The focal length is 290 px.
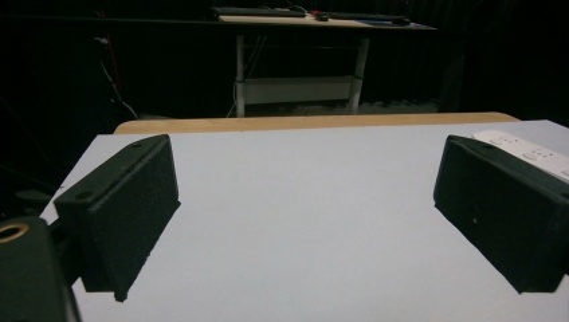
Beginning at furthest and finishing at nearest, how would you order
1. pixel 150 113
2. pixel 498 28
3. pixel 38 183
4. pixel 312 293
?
pixel 150 113 > pixel 38 183 > pixel 498 28 > pixel 312 293

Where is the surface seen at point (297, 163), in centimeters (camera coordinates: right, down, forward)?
(1.6, 0.2, 38.4)

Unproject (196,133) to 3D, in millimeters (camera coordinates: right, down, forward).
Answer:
(-135, -43, 446)

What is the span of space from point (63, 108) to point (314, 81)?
4.526 ft

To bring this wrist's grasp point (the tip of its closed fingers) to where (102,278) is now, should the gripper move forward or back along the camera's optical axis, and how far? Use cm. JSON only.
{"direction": "back", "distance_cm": 4.4}

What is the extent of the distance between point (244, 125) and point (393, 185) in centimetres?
28.4

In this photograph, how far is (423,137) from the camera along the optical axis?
1.575 feet

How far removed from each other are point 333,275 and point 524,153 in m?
0.32

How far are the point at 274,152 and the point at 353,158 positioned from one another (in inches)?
4.31

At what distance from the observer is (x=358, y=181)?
35.2cm

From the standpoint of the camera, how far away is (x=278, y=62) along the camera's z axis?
217.8cm

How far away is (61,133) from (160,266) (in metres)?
1.38

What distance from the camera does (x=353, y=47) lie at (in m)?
2.30

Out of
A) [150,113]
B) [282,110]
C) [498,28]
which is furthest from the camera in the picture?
[282,110]

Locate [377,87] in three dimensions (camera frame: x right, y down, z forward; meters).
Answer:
(0.849, -0.670, 2.655)

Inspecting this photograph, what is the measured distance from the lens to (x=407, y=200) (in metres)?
0.33

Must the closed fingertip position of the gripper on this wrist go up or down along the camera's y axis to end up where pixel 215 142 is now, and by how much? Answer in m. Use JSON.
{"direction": "up", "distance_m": 0.028}

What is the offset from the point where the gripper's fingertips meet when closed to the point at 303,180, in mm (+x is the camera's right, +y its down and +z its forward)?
(13, 21, 237)

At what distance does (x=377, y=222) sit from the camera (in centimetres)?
29.1

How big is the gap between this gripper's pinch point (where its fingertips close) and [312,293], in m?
0.14

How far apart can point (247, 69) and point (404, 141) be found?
182.9 cm

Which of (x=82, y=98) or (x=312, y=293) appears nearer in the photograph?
(x=312, y=293)

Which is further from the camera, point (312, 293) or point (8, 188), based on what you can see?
point (8, 188)

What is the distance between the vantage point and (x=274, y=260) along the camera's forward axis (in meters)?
0.24

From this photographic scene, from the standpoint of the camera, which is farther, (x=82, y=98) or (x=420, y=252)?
(x=82, y=98)

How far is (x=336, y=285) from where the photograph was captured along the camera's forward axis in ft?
0.74

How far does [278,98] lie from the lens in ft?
6.34
